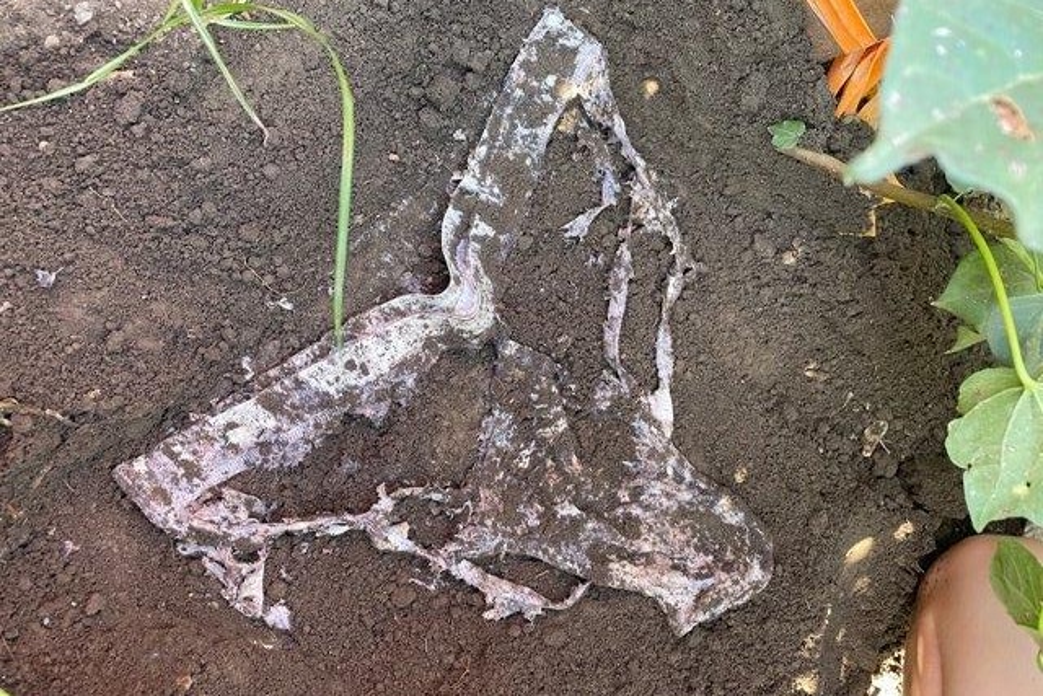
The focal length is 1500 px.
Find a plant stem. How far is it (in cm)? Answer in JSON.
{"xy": [902, 193], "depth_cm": 77.9}
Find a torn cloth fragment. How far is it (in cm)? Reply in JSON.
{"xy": [520, 421], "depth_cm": 78.5}
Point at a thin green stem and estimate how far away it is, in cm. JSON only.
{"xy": [996, 289], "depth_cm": 69.7}
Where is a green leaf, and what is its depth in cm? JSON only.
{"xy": [980, 289], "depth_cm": 72.7}
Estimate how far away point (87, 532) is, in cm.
73.9
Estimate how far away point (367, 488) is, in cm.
77.2
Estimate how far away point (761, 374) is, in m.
0.809
